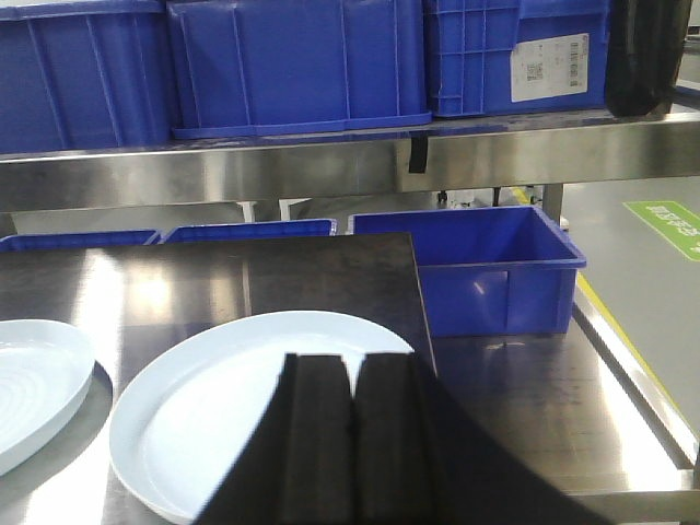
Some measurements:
Looking at this photo, what's the depth of point 508,411? A rough figure will do. Tell me briefly. Answer: 97 cm, roughly.
How far into the scene is point 361,174, counting from the camera? A rough figure will do. Answer in a sentence. Answer: I'd say 58 cm.
Find the distance between point 416,324 and the camera. A rough figure will do. Tell me briefly. Answer: 42 cm from the camera.
